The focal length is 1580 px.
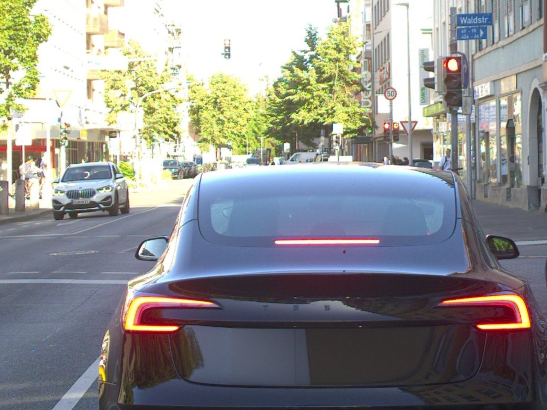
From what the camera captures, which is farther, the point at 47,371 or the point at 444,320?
the point at 47,371

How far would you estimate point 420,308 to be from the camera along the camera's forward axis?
573cm

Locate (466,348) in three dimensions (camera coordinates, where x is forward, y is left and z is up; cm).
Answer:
(570, -70, -51)

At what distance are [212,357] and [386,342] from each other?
636 millimetres

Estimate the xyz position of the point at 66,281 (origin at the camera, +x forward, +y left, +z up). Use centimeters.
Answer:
(1896, 247, -91)

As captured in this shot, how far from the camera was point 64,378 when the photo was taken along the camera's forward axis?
10.9m

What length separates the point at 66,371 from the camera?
435 inches

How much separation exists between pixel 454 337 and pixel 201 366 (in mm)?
923

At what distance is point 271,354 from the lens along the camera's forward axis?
575 cm

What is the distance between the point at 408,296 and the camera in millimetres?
5683

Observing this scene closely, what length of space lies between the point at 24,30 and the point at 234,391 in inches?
1865

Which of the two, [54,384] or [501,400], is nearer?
[501,400]

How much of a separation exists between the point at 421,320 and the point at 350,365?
0.30 m

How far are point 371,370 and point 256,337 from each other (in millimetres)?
446

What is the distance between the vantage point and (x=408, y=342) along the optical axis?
5.70 metres

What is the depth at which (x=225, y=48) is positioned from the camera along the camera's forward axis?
64620 millimetres

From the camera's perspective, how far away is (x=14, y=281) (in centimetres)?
1933

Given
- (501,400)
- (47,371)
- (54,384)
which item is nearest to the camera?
(501,400)

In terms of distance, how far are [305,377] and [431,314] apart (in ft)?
1.68

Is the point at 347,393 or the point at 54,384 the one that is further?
the point at 54,384

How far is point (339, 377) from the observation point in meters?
5.70

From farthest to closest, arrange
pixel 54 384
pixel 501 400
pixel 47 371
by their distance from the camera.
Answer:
pixel 47 371
pixel 54 384
pixel 501 400

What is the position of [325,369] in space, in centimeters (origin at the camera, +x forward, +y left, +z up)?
(577, -19, -60)
